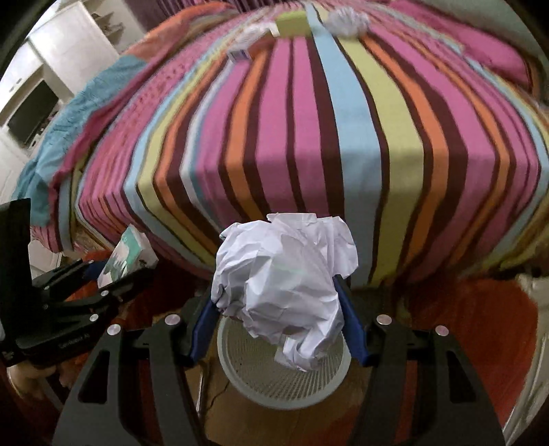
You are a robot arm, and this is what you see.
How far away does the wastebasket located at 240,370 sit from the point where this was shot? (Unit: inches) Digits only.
13.4
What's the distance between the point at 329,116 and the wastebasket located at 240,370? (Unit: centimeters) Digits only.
43.8
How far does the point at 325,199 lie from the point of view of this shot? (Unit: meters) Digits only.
0.168
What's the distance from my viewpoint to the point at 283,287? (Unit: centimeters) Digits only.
7.7
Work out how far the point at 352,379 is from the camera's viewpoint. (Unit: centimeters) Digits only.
41.6
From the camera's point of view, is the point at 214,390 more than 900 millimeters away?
no
